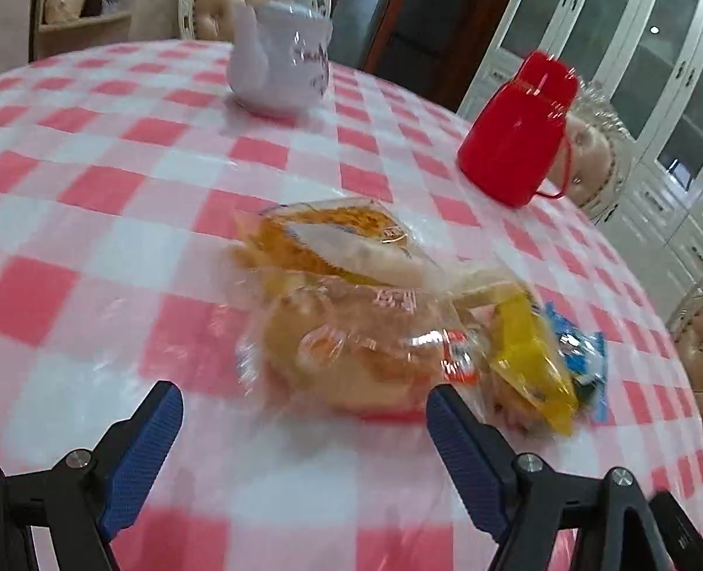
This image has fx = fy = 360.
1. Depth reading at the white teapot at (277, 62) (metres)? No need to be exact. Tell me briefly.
Around 0.32 metres.
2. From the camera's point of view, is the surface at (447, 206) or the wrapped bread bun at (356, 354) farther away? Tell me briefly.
The surface at (447, 206), I'd say.
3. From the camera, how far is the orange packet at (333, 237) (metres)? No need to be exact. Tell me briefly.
Maybe 0.18 metres.
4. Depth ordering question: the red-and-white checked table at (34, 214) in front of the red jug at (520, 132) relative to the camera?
Yes.
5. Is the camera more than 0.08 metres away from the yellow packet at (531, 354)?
Yes.
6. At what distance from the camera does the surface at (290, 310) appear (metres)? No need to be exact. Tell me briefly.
It's about 0.14 metres away.
